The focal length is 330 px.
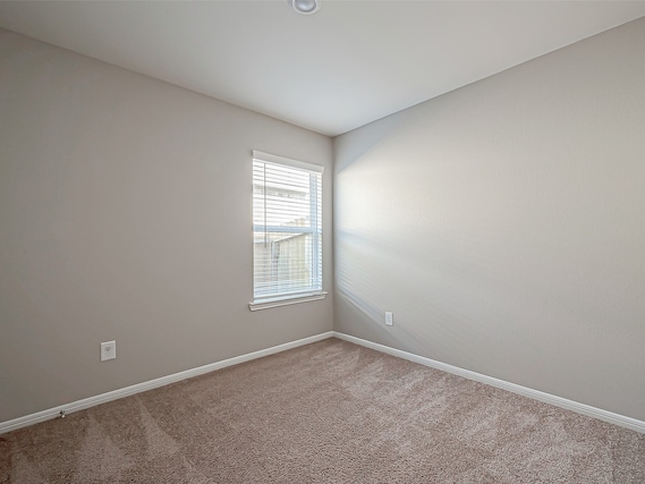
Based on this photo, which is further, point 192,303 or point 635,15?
point 192,303

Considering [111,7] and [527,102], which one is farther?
[527,102]

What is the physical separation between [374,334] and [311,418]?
1.47 m

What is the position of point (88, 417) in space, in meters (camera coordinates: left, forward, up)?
(1.48, 2.02, -1.11)

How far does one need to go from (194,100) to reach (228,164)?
0.58 meters

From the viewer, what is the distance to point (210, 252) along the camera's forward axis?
2.79 metres

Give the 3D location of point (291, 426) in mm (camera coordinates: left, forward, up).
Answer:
(187, 1958, -1114)

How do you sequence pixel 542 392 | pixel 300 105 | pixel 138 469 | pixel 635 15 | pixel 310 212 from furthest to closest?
pixel 310 212 → pixel 300 105 → pixel 542 392 → pixel 635 15 → pixel 138 469

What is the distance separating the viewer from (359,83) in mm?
2617

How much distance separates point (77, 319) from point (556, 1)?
3.44 m

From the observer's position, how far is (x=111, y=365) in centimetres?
227

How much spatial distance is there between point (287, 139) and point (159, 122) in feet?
4.13

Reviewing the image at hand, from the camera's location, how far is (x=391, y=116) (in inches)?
127

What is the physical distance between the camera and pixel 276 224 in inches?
129

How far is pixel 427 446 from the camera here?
5.86ft

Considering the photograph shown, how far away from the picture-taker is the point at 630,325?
197 cm

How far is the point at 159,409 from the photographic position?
7.01ft

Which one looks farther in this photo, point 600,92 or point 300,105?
point 300,105

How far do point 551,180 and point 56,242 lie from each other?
10.8ft

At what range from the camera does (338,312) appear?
378 cm

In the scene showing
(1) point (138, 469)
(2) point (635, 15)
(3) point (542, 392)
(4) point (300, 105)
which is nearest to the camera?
(1) point (138, 469)

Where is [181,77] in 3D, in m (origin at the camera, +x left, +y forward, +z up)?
(1.08, 2.48, 1.26)

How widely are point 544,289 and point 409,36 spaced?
1914 mm
